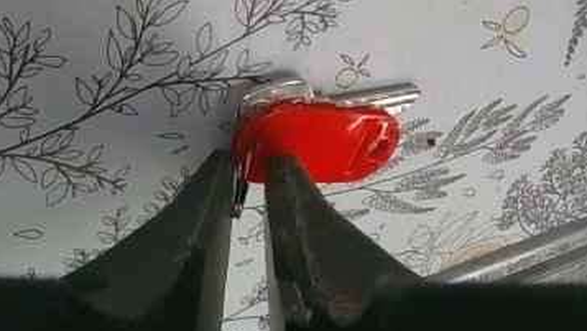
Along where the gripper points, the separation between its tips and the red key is 0.7 cm.
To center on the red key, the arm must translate right.
